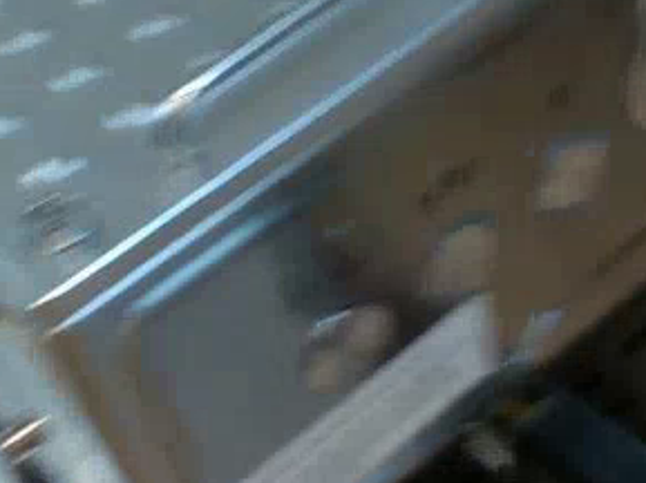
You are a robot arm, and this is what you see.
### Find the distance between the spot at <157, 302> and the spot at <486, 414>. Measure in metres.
0.130

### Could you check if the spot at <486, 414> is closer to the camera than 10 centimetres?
no

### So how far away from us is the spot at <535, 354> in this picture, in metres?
0.291

